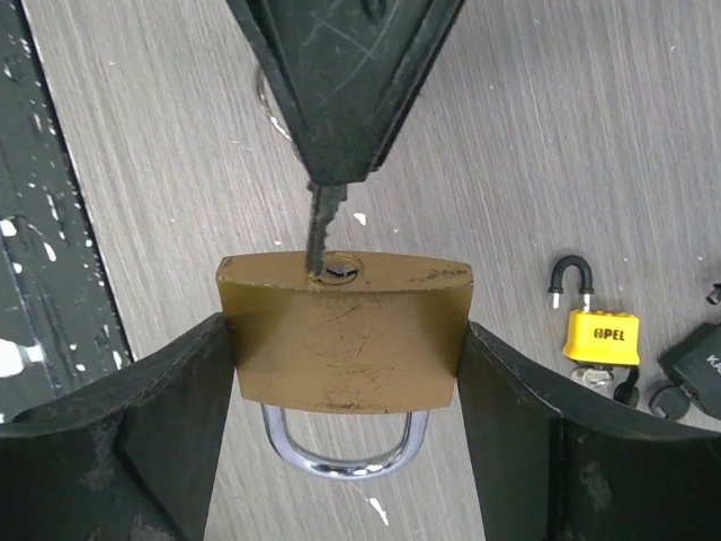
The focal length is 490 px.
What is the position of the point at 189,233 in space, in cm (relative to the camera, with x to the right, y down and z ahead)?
(-12.5, -2.7, 35.5)

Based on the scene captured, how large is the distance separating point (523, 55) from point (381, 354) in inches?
11.66

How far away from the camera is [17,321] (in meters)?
0.356

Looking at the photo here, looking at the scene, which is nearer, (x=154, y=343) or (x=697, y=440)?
(x=697, y=440)

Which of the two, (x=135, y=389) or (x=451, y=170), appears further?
(x=451, y=170)

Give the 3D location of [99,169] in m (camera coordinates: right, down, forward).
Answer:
(-0.188, -0.073, 0.347)

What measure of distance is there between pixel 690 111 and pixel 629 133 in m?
0.047

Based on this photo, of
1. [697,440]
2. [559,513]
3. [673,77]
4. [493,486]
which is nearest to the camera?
[697,440]

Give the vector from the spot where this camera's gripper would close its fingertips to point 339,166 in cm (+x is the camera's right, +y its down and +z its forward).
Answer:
(0.0, -3.9, -4.6)

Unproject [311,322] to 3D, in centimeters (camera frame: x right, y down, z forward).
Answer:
(-1.3, 1.4, 12.9)

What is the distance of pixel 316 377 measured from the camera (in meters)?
0.142

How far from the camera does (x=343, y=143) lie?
100 mm

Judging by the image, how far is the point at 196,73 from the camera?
1.116 feet

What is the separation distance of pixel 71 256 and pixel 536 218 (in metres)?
0.344

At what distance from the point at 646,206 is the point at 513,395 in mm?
333

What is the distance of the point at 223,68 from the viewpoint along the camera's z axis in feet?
1.117

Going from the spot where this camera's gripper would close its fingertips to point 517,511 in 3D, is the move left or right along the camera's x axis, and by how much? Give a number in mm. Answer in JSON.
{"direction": "right", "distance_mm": 34}

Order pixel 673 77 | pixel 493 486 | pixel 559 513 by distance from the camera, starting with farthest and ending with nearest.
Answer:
1. pixel 673 77
2. pixel 493 486
3. pixel 559 513

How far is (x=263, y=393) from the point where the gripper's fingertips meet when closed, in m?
0.033

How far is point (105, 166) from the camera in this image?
1.137ft

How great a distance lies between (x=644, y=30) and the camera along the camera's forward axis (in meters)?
0.346

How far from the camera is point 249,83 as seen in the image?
34.2 centimetres

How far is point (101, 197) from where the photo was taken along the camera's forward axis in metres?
0.349

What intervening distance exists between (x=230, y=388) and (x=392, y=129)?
0.274 ft

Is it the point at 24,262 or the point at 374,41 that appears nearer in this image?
the point at 374,41

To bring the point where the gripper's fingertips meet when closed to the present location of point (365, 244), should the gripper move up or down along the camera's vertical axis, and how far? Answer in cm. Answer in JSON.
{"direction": "up", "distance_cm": 3.7}

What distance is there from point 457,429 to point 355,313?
29.1cm
